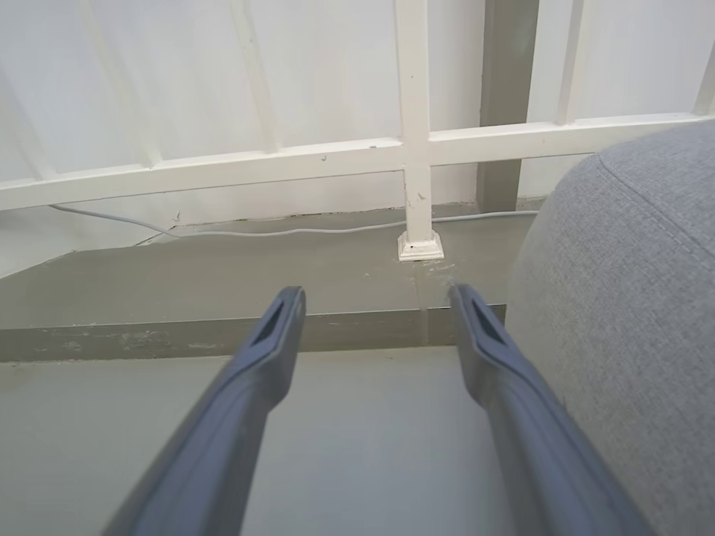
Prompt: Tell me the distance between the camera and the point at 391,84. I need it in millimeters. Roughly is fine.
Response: The picture puts the point at 391,84 at a depth of 684 mm.

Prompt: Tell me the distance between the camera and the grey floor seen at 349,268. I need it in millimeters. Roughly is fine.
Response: The picture puts the grey floor seen at 349,268 at a depth of 592 mm.

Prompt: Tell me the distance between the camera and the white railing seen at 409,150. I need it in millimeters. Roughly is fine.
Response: The picture puts the white railing seen at 409,150 at a depth of 503 mm.

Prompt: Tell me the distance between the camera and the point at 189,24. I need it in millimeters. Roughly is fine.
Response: The picture puts the point at 189,24 at a depth of 652 mm.

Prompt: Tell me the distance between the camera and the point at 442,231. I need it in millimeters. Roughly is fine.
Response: The picture puts the point at 442,231 at a depth of 655 mm.

